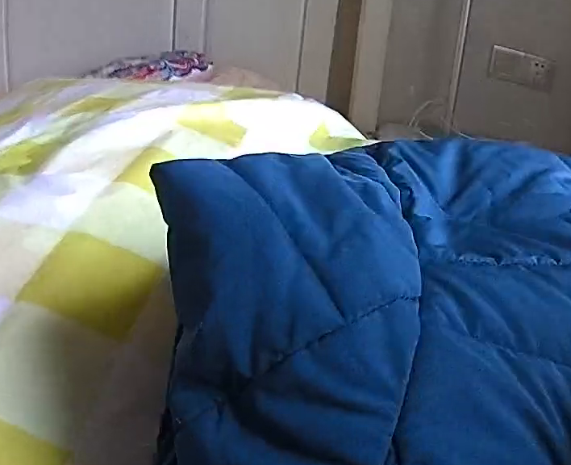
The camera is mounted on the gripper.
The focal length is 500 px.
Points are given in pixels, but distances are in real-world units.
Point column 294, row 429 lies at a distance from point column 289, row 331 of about 2 cm.
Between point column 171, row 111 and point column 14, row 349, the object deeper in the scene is point column 171, row 111.
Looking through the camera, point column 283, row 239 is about 12 cm away.
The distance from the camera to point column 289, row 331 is 11 cm.
